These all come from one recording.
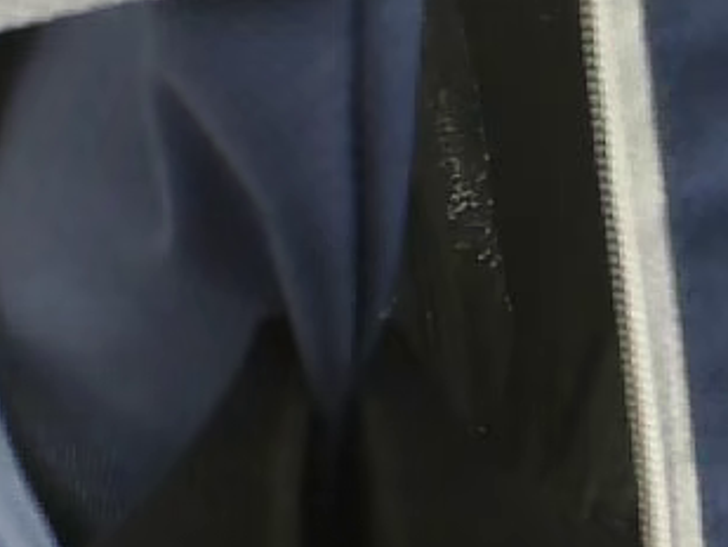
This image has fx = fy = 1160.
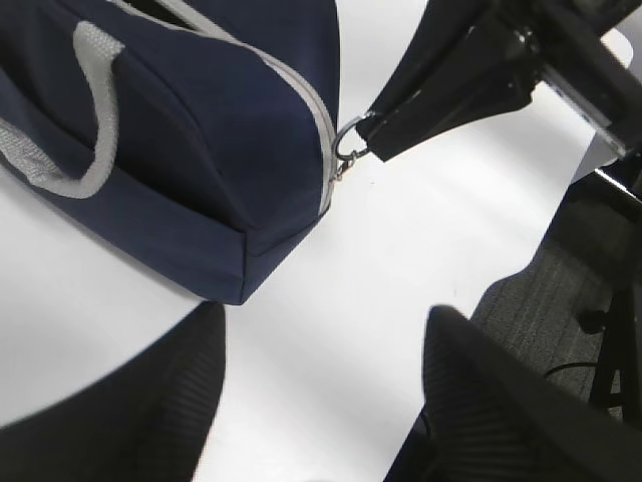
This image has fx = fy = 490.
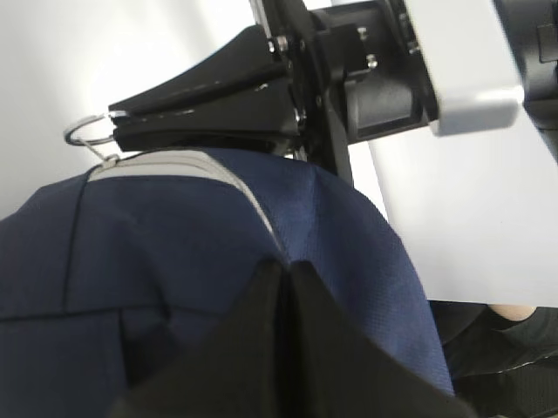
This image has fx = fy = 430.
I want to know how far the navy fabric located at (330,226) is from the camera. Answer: 13.4 cm.
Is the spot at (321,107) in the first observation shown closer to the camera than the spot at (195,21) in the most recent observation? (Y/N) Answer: Y.
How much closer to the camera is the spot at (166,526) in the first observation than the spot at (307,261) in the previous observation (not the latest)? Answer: 33.5 cm.
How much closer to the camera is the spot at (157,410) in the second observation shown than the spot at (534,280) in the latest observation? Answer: 61.4 cm.
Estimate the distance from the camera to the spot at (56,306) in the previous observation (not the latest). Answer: 35.9 cm.
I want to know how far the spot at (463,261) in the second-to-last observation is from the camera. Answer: 44.7 cm.
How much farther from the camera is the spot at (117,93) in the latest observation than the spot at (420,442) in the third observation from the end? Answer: 23.2 cm.
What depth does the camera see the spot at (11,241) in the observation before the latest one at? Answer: 36.8 cm.
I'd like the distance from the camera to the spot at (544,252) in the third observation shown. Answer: 67.5 cm.
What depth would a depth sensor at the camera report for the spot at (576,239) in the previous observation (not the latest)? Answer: 128.2 cm.
